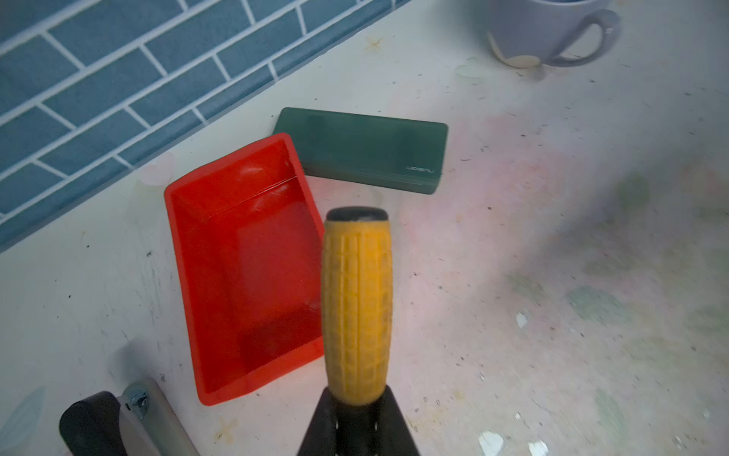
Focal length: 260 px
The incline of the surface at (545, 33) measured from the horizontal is 83°.
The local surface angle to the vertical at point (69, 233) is 90°.
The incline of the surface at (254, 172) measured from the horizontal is 85°.
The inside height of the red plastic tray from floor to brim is 6.0 cm.
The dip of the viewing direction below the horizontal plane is 68°.
